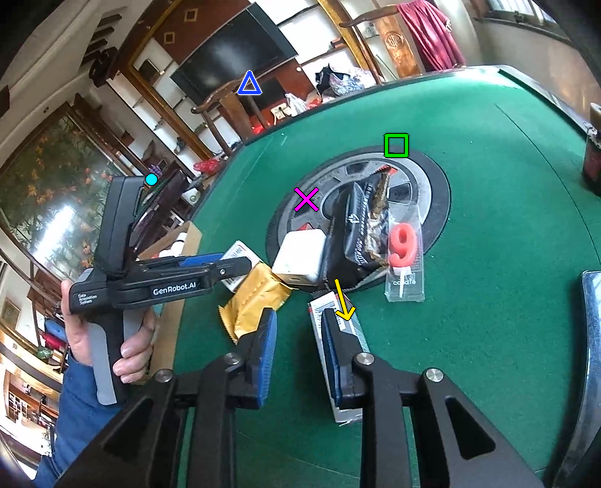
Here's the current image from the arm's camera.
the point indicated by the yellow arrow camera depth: 5.9 in
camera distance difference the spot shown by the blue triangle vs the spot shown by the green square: 59.1 in
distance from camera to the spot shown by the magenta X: 12.2 in
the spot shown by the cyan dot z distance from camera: 112.1 in
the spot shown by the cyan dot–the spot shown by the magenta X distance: 138.6 in
